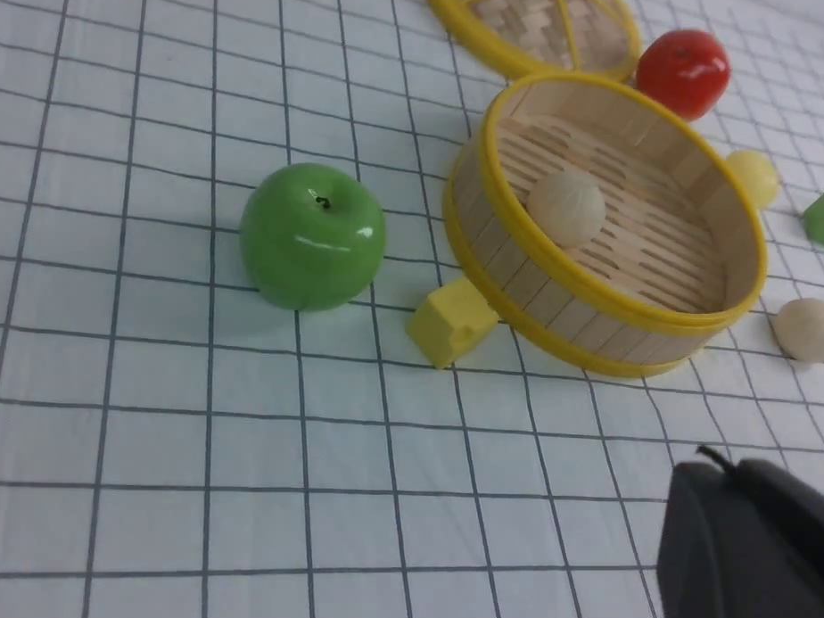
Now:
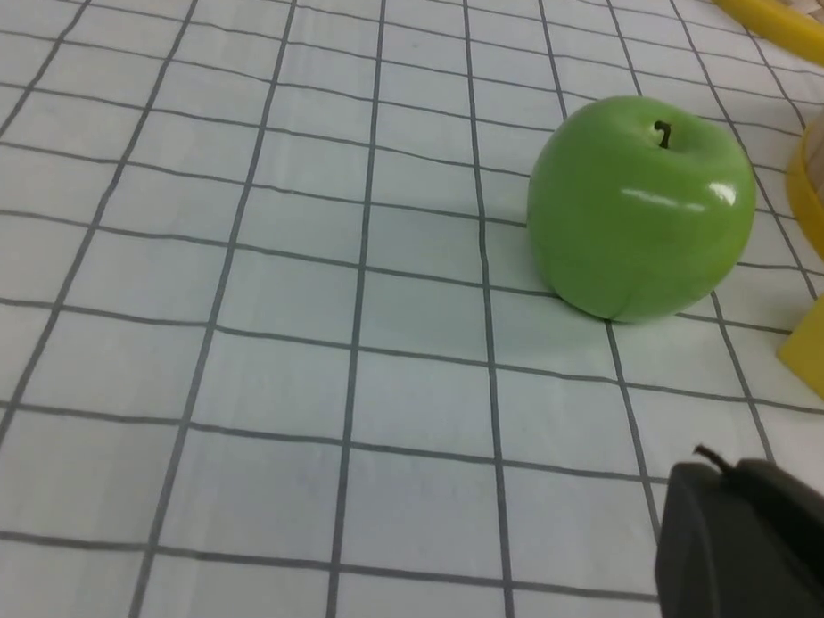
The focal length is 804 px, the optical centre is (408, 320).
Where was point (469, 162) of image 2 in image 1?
[207, 176]
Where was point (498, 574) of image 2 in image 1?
[202, 483]
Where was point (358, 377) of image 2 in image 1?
[115, 359]
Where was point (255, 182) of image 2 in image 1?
[35, 201]
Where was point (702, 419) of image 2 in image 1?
[347, 376]
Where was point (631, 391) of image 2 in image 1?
[304, 359]
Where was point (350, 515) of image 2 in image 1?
[109, 453]
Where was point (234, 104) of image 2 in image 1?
[15, 126]
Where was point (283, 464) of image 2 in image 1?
[63, 423]
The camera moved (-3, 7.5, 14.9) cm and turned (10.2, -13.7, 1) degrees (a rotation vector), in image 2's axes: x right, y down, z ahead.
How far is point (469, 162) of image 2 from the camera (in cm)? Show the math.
Same point in image 1: (207, 176)
Lens distortion: small
With the camera's turn undone = (207, 176) rotated by (-10.2, 13.7, -1) degrees = (404, 325)
Shift in y = 325 - 162 = 163 px
Pixels from centre = 325 - 320 = 5 px
Depth = (focal length × move down - pixels from centre × move ahead) / shift = (804 × 7.5 - 5 × 14.9) / 163 = (6030 - 74.5) / 163 = 5955.5 / 163 = 36.5 cm
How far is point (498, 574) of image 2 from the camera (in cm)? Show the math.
Same point in image 1: (202, 483)
Lens distortion: small
With the camera's turn undone = (202, 483) rotated by (-10.2, 13.7, -1) degrees = (398, 634)
Shift in x = 398 - 498 = -100 px
Pixels from centre = 398 - 408 = -10 px
Depth = (focal length × move right - pixels from centre × move ahead) / shift = (804 × (-3) - (-10) × 14.9) / (-100) = (-2412 - (-149)) / (-100) = -2263 / (-100) = 22.6 cm
